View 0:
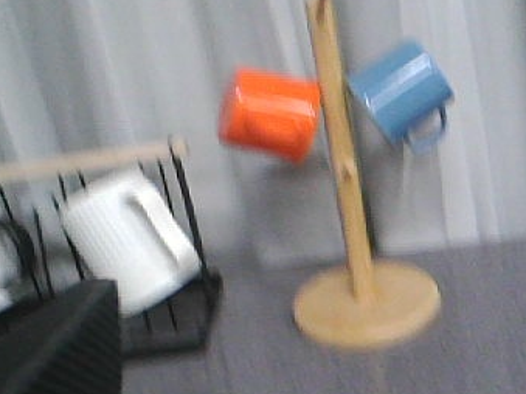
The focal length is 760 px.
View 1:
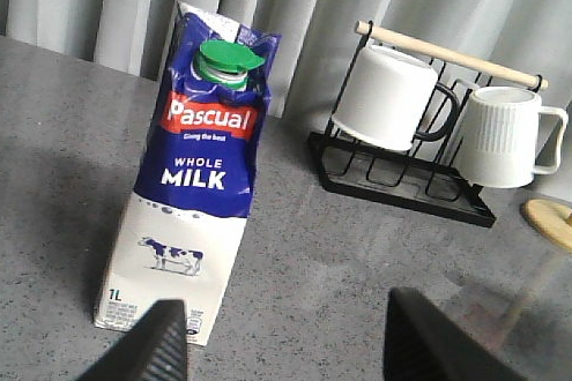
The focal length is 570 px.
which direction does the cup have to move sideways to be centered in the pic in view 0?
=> right
